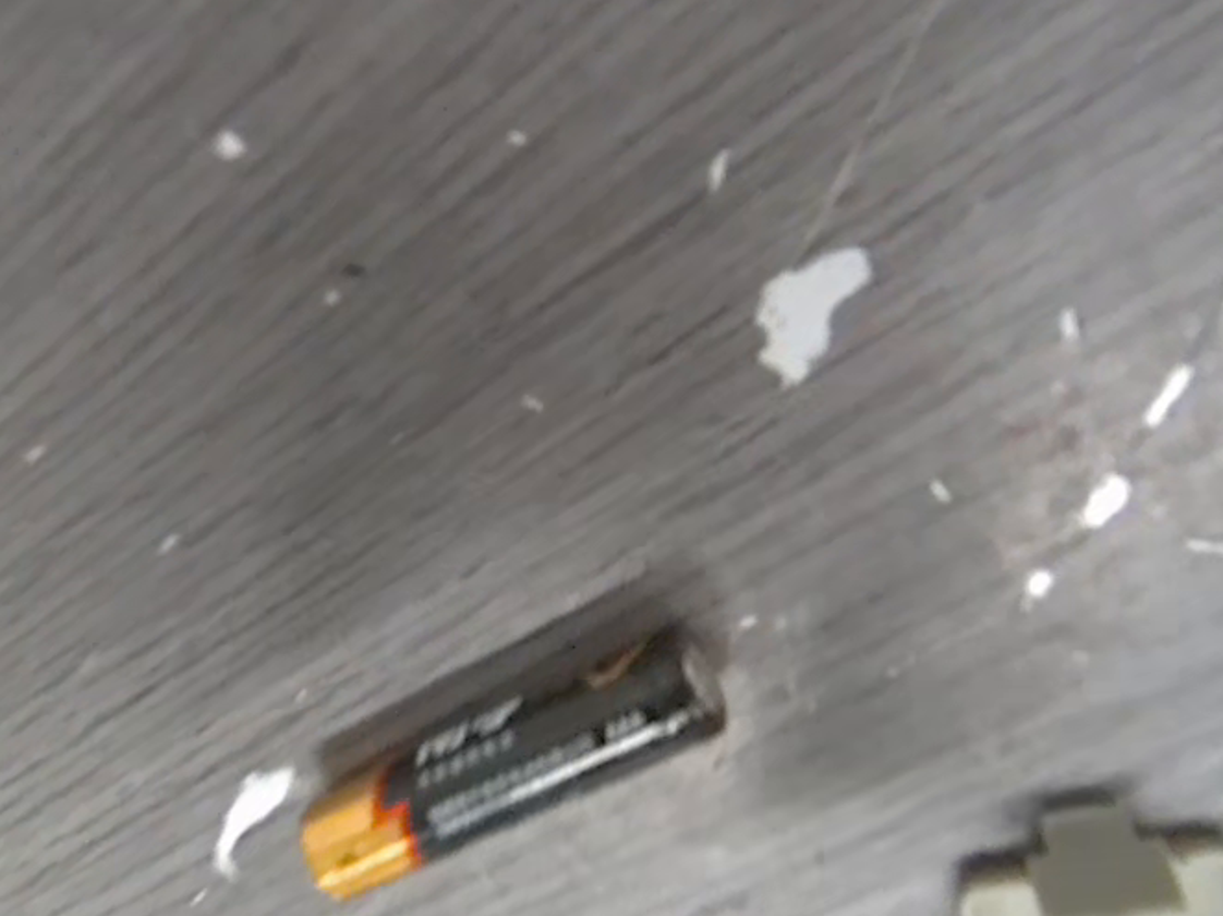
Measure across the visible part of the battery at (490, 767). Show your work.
Physical span: about 4.3 cm
Edge pixels: (304, 851), (706, 670)
Span in pixels = sqrt((706 - 304)^2 + (851 - 670)^2) = 441 px
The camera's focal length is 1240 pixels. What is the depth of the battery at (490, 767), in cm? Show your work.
Distance from the camera = focal length * physical span / span in pixels = 1240 * 4.3 / 441 = 12.1 cm
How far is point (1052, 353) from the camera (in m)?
0.098
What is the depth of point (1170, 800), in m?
0.110
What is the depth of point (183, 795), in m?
0.134
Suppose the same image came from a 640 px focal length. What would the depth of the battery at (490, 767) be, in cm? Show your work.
Distance from the camera = focal length * physical span / span in pixels = 640 * 4.3 / 441 = 6.2 cm
